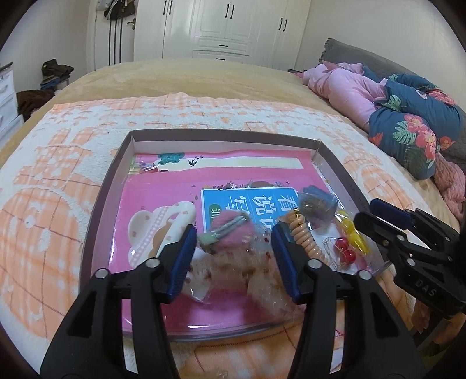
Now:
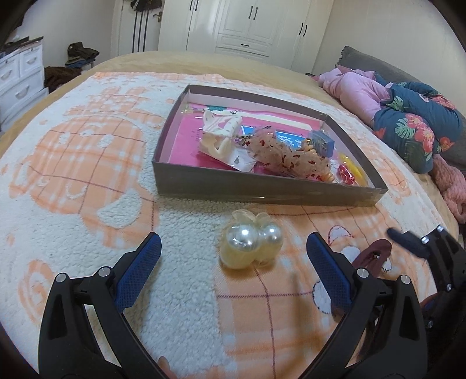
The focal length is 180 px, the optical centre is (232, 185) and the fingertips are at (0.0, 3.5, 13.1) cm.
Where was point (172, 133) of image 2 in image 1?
[106, 224]
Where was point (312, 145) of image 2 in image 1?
[302, 214]
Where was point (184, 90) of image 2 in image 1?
[126, 138]
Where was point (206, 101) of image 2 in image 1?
[158, 148]
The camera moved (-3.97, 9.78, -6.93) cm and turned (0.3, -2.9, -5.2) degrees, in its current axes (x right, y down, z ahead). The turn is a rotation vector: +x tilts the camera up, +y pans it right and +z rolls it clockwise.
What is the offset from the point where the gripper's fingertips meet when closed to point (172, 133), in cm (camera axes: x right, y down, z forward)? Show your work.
In image 1: (106, 224)
Lens distortion: too large to triangulate
Depth ≈ 20.3 cm
Right of the camera ≈ -7.3 cm
Down from the camera ≈ -6.4 cm
Offset = (right, down, depth) - fingertips = (-7.3, -6.4, 20.3) - (0.0, 3.5, 13.1) = (-7.3, -9.9, 7.2) cm
Between the fingers? no
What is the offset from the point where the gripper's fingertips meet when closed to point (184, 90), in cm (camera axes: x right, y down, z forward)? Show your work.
In image 1: (126, 138)
Lens distortion: too large to triangulate
Depth ≈ 25.6 cm
Right of the camera ≈ -7.8 cm
Down from the camera ≈ -15.5 cm
Offset = (right, down, depth) - fingertips = (-7.8, -15.5, 25.6) - (0.0, 3.5, 13.1) = (-7.8, -19.0, 12.5) cm
Between the fingers? no
